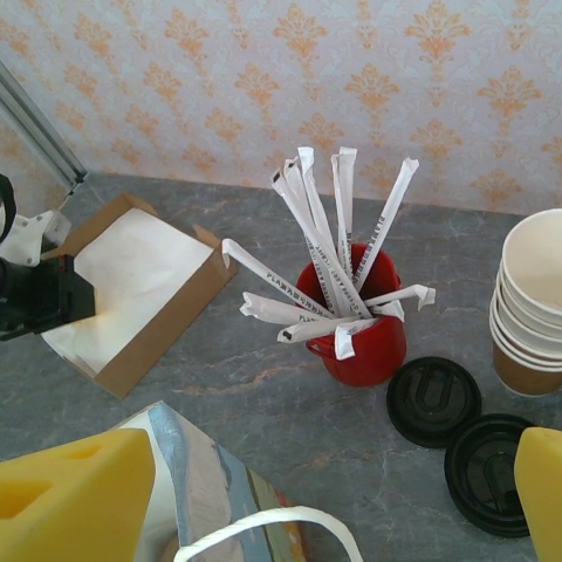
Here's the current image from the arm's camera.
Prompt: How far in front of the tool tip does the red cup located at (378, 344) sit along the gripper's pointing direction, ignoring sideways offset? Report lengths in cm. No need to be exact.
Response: 27

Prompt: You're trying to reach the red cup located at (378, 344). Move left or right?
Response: right

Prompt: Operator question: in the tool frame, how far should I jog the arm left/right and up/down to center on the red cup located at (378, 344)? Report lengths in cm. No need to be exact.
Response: right: 4, down: 16

